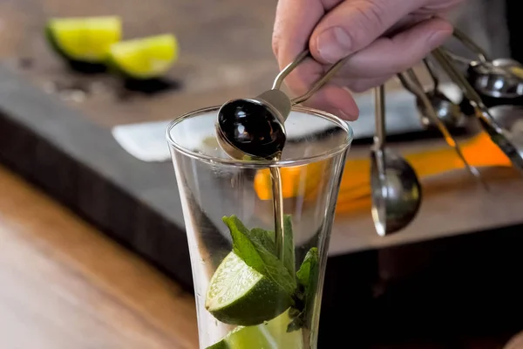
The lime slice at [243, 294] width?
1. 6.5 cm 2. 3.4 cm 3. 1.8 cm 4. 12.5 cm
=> 2.
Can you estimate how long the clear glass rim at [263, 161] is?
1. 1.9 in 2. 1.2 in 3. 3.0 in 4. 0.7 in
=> 3.
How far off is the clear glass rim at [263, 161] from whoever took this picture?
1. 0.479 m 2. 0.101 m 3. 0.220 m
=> 1.
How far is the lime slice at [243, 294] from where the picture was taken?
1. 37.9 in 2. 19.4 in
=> 2.
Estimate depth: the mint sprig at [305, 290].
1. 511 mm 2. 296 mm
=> 1.
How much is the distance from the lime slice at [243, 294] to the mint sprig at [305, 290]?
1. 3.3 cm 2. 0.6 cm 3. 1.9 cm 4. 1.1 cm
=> 1.
